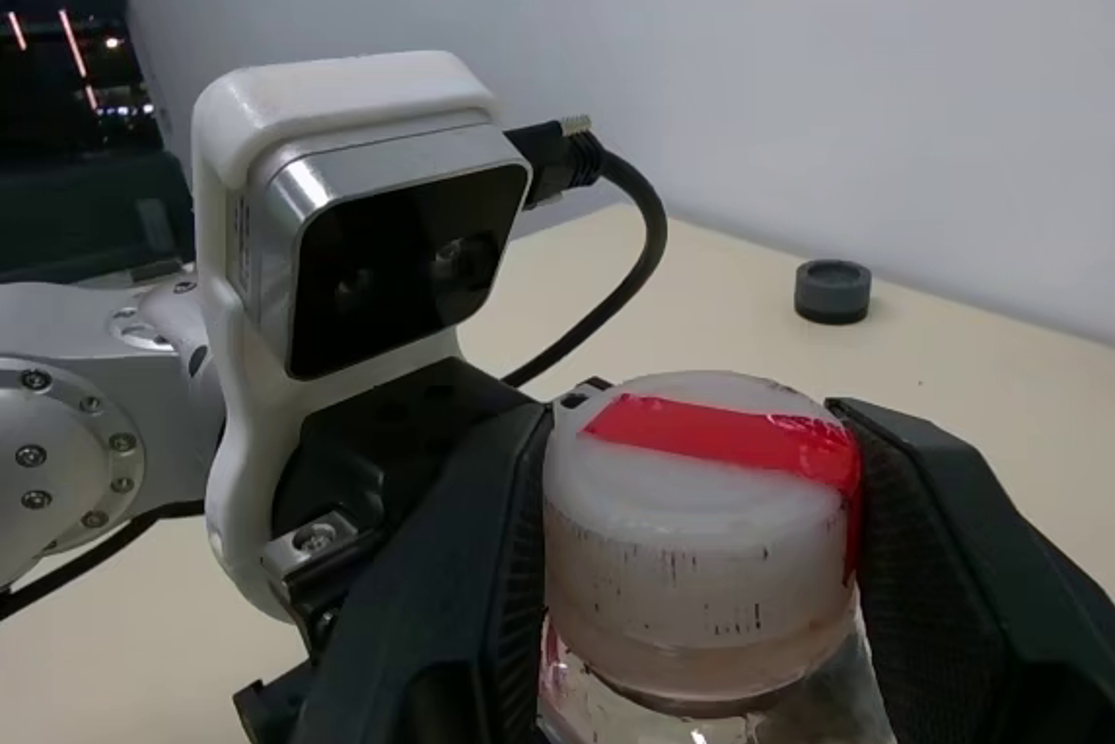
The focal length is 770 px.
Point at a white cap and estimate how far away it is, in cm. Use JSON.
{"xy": [697, 589], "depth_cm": 8.0}
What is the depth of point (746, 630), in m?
0.08
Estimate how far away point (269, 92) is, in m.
0.11
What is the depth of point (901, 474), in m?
0.08
